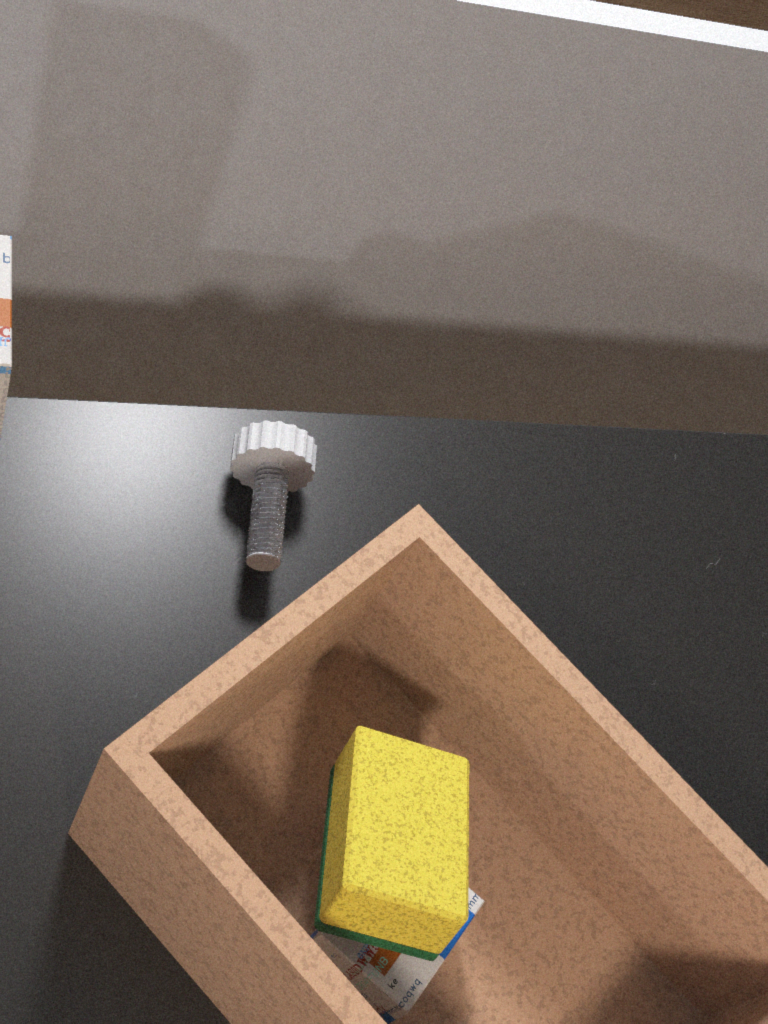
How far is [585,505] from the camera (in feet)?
2.816

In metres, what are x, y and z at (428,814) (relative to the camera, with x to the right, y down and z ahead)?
(0.021, 0.139, 0.626)

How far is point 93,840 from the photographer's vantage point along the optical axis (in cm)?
63.5

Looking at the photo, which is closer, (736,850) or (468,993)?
(736,850)

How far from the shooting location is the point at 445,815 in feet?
2.065

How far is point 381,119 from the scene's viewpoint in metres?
0.881

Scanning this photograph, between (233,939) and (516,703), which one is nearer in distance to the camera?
(233,939)

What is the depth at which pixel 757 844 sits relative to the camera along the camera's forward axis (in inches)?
30.57

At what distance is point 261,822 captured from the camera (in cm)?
68.7

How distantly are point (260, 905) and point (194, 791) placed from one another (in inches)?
5.70

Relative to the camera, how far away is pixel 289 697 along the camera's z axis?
2.381ft

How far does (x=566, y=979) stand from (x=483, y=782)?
10.9 cm

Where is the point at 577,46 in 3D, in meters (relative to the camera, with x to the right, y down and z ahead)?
(0.121, -0.291, 0.850)

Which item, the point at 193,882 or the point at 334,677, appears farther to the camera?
the point at 334,677

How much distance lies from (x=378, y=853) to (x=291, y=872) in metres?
0.096

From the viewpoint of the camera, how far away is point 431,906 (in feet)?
1.937

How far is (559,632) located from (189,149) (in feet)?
1.279

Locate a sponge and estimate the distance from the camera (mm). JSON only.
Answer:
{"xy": [395, 846], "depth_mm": 606}
